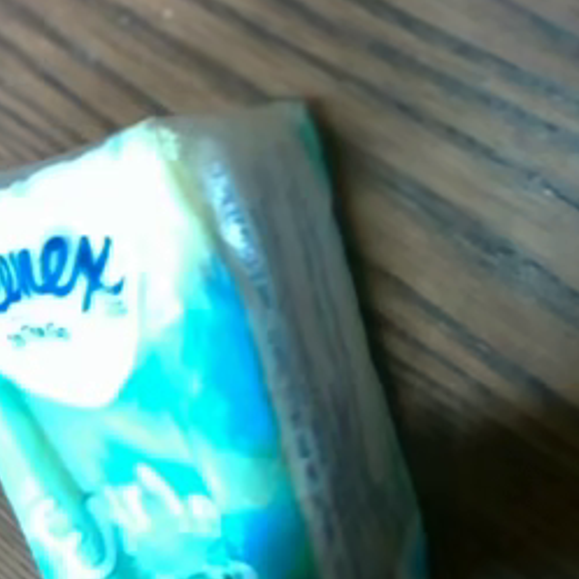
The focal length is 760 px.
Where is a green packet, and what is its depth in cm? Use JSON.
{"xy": [122, 282], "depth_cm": 7.5}
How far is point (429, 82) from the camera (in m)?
0.079
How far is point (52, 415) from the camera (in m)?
0.091
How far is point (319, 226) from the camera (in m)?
0.085
